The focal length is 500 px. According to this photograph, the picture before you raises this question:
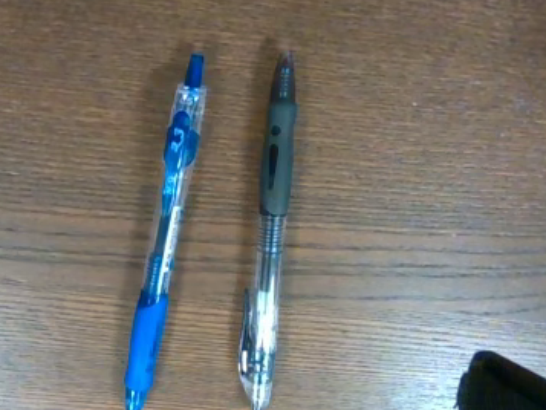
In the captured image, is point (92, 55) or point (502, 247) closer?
point (92, 55)

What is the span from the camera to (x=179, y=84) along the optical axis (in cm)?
17.7

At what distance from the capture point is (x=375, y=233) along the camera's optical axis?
7.80 inches

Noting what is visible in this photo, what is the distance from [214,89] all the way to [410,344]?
5.12 inches

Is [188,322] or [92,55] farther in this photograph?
[188,322]

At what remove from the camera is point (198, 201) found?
187mm

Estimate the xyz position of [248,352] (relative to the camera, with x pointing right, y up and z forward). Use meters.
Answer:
(-0.010, -0.058, 0.195)

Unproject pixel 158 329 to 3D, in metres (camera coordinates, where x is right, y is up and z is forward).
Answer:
(-0.044, -0.047, 0.185)

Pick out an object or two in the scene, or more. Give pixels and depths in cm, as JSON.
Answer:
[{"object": "grey pen", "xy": [268, 236], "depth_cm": 18.5}, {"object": "blue pen", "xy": [167, 236], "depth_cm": 17.8}]

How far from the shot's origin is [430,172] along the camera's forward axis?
0.641 ft

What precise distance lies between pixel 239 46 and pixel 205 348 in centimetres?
11.8

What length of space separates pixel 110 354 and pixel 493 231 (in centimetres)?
16.0

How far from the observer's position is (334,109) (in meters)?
0.19

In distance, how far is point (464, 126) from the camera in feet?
0.63

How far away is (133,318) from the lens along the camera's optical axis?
18.6cm

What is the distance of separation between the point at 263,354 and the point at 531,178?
0.12 metres

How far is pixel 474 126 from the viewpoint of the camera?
194 millimetres
